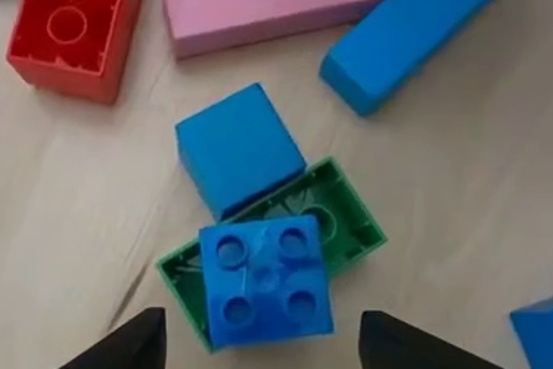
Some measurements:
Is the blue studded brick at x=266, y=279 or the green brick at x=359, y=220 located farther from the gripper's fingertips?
the green brick
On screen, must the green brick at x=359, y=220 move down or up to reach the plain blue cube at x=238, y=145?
up
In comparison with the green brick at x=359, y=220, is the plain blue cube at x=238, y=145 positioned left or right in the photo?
left
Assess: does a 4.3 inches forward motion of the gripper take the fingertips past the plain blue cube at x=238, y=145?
yes
